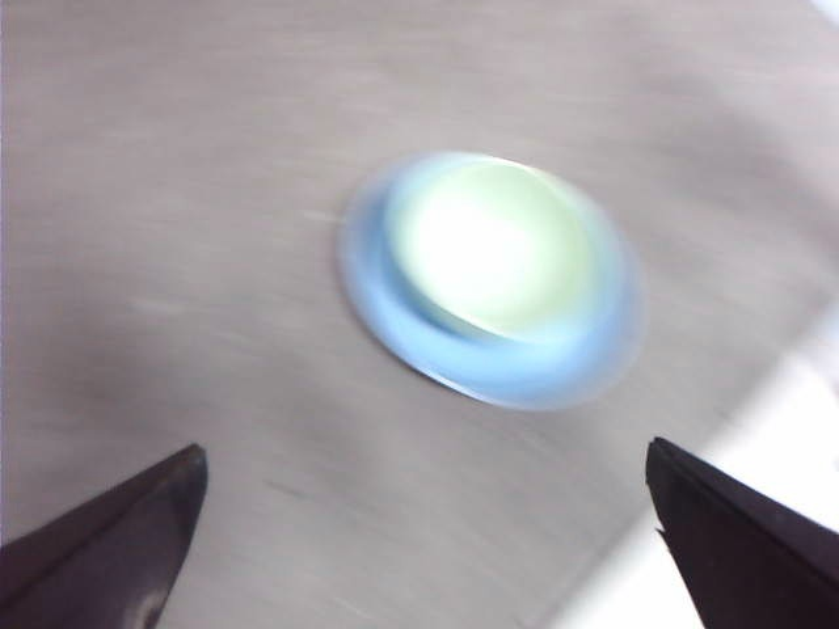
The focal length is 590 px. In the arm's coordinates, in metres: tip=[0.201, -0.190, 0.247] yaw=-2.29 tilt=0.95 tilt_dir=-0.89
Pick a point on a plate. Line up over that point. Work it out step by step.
Plate: pixel (393, 302)
Spot straight below the gripper: (328, 603)
Gap right in the picture ≈ 0.025 m
Gap up in the picture ≈ 0.180 m
Picture right, in the arm's axes = (cos(yaw), sin(yaw)) = (cos(-2.29), sin(-2.29)) = (-0.659, -0.752)
Picture up, in the arm's axes = (-sin(yaw), cos(yaw)) = (0.752, -0.659)
Move = gap right × picture right + gap up × picture up = 0.025 × (-0.659, -0.752) + 0.180 × (0.752, -0.659) = (0.119, -0.137) m
Target = tip + move = (0.201, -0.190) + (0.119, -0.137) = (0.320, -0.327) m
Length of the move = √(0.119² + (-0.137)²) = 0.181 m
Lined up already (within 0.02 m)? 0.181 ≥ 0.02, so no
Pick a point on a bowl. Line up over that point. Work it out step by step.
Bowl: pixel (497, 244)
Spot straight below the gripper: (328, 603)
Gap right in the picture ≈ 0.093 m
Gap up in the picture ≈ 0.225 m
Picture right, in the arm's axes = (cos(yaw), sin(yaw)) = (cos(-2.29), sin(-2.29)) = (-0.659, -0.752)
Picture up, in the arm's axes = (-sin(yaw), cos(yaw)) = (0.752, -0.659)
Move = gap right × picture right + gap up × picture up = 0.093 × (-0.659, -0.752) + 0.225 × (0.752, -0.659) = (0.108, -0.218) m
Target = tip + move = (0.201, -0.190) + (0.108, -0.218) = (0.309, -0.408) m
Length of the move = √(0.108² + (-0.218)²) = 0.243 m
Lined up already (within 0.02 m)? 0.243 ≥ 0.02, so no
